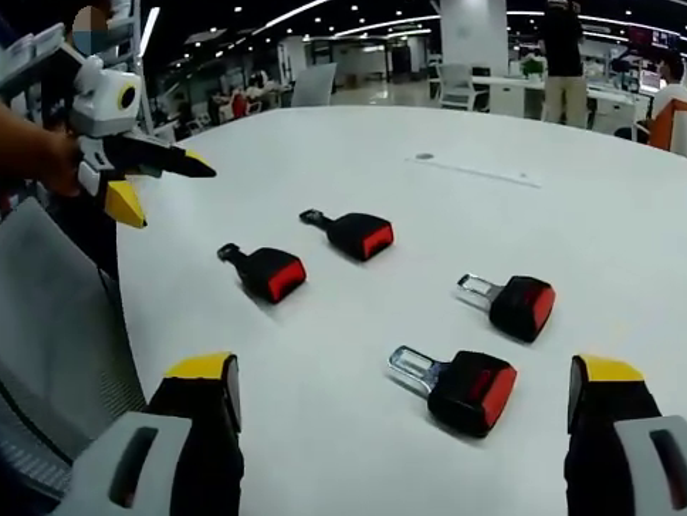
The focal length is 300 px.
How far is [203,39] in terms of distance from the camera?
484.4 cm

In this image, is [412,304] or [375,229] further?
[375,229]

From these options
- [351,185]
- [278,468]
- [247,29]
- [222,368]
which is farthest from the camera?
[247,29]

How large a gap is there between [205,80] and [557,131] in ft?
22.34

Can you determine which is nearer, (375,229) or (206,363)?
(206,363)

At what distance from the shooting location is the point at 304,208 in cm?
47.8

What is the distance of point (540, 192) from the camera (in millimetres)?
401

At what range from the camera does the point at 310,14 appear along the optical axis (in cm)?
512.9

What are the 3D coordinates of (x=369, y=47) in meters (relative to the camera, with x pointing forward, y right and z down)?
(5.577, 0.431, -4.715)

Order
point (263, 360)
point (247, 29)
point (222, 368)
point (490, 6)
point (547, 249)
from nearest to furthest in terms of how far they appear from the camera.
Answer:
point (222, 368) → point (263, 360) → point (547, 249) → point (490, 6) → point (247, 29)

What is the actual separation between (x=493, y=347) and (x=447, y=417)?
0.08m

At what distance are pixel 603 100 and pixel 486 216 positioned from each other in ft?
12.75

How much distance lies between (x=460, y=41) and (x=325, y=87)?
14.860ft

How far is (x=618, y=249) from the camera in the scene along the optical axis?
0.838 feet

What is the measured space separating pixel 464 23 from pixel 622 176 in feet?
18.23

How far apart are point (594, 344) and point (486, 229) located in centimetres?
20.3

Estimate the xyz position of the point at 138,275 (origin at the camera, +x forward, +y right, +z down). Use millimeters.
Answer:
(396, -328, 36)

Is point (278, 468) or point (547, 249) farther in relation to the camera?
point (547, 249)

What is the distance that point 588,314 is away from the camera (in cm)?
20.4

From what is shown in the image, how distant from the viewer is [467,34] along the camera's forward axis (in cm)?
399.3

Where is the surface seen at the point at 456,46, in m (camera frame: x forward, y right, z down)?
(4.276, 1.975, -3.924)

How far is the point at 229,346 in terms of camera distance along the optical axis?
265 mm

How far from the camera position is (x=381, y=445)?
0.558 feet
